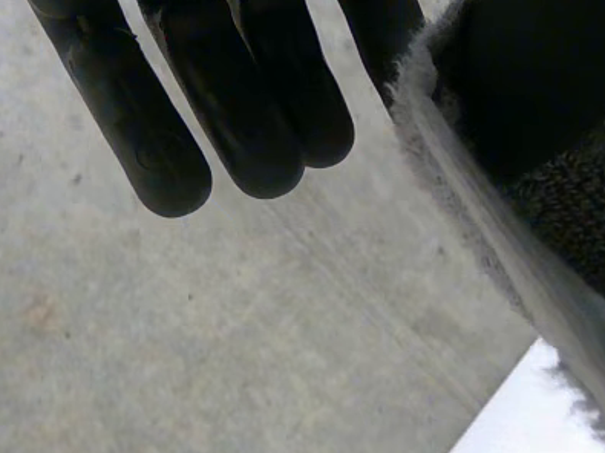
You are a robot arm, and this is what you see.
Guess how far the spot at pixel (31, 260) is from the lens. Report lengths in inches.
24.3 inches
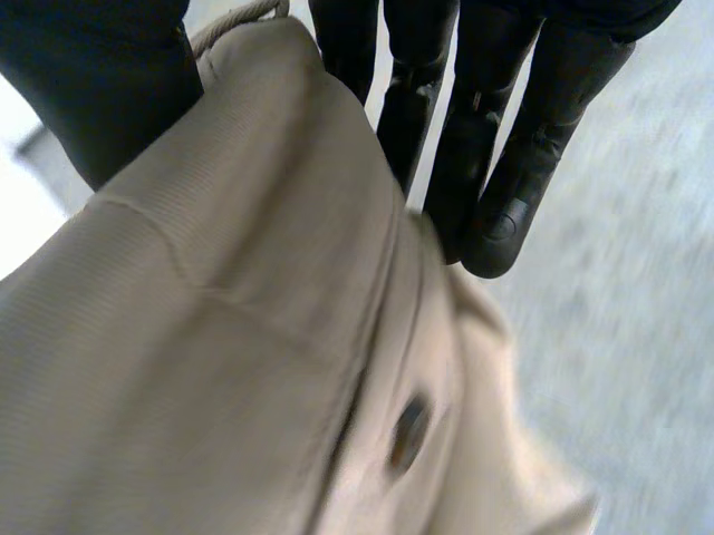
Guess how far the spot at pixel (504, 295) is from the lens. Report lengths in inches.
19.5 inches
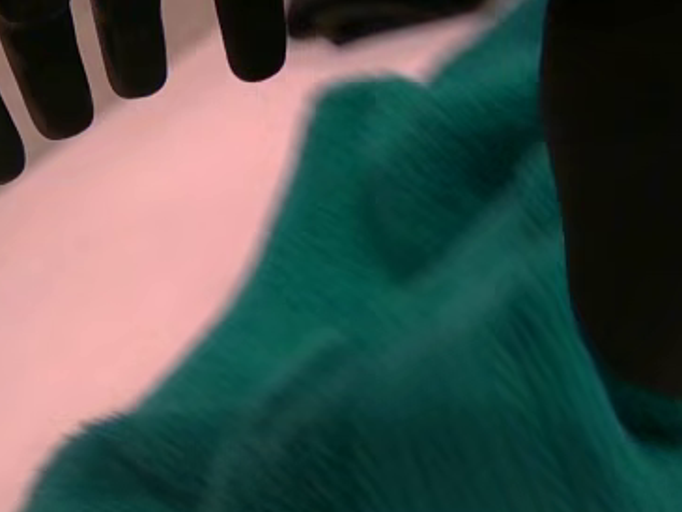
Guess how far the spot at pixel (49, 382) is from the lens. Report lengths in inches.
12.7 inches
